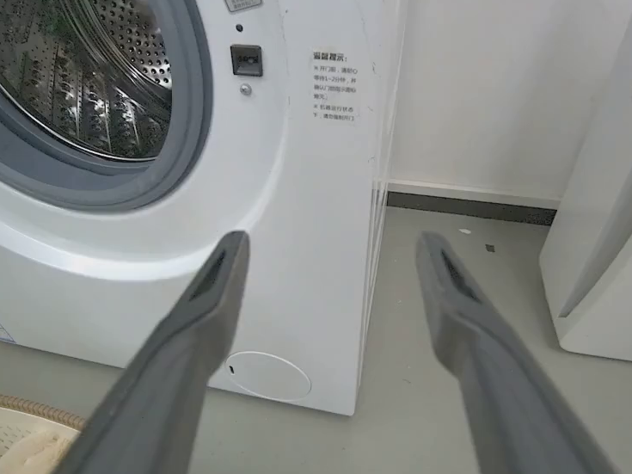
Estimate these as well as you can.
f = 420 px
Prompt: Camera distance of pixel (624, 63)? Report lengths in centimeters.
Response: Depth: 50.7 centimeters.

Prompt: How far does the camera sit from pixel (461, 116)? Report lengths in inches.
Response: It's about 31.9 inches away.

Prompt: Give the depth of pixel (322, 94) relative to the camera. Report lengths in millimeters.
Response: 289 millimeters from the camera.

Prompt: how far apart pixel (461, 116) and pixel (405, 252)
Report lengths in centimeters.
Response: Straight line: 28.8 centimeters.

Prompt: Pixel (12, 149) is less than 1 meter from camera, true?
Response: Yes

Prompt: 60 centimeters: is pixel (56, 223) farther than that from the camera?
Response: No

